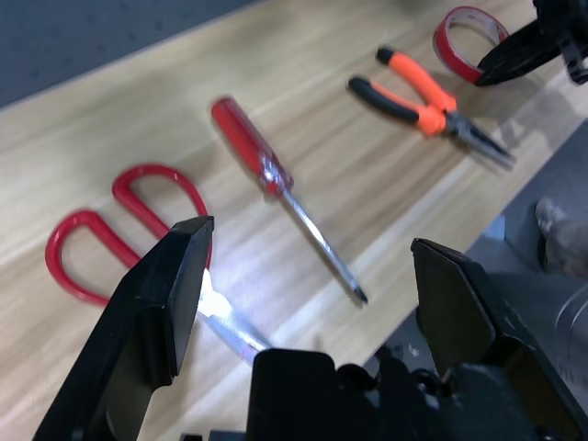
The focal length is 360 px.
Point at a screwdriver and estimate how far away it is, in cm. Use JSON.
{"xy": [230, 117], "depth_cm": 26.7}
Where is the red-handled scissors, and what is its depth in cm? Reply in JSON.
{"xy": [230, 325], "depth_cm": 22.6}
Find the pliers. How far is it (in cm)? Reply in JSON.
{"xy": [435, 118], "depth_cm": 30.7}
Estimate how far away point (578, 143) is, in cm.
113.9
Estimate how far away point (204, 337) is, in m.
0.224
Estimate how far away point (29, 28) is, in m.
0.215
